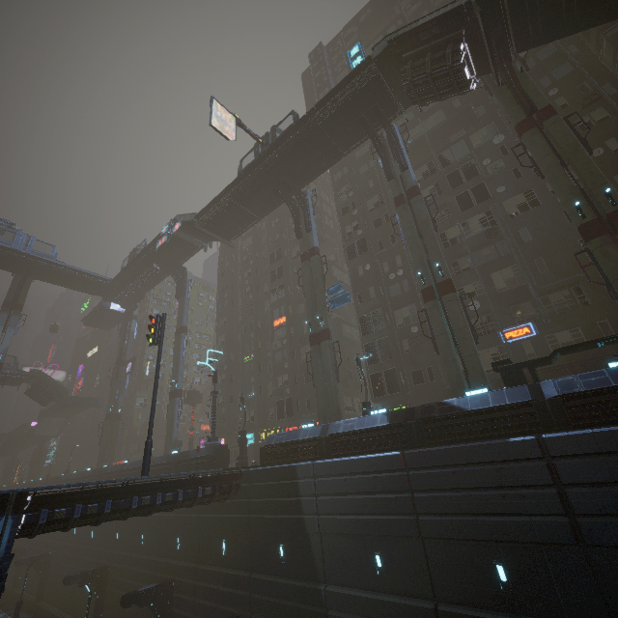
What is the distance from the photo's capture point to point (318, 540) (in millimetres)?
17547

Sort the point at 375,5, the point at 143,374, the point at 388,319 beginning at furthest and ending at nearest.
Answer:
the point at 143,374, the point at 375,5, the point at 388,319

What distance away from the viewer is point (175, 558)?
24906 mm

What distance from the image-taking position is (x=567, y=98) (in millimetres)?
24734

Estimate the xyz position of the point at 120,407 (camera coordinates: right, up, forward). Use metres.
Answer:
(-31.08, -16.14, 50.88)

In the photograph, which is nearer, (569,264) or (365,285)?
(569,264)

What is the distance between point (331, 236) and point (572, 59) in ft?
106

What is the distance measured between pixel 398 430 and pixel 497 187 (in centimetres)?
2395

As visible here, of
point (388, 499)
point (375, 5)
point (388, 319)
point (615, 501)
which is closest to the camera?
point (615, 501)

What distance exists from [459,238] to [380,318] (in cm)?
1038

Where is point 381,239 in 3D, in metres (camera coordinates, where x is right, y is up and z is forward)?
(8.13, 7.69, 34.44)

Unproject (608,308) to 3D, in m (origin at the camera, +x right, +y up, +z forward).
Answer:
(20.06, 0.03, 20.67)

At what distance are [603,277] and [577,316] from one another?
21.9ft

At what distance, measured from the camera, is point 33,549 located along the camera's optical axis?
148ft

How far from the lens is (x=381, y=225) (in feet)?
115

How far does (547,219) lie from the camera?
24484 mm

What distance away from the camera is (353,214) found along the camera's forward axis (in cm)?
3625

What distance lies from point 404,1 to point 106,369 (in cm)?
9139

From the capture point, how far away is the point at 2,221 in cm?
4450

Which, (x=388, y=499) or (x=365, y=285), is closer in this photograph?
(x=388, y=499)

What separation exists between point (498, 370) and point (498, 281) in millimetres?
11402

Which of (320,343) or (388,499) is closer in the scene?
(388,499)

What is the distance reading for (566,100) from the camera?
2480 centimetres
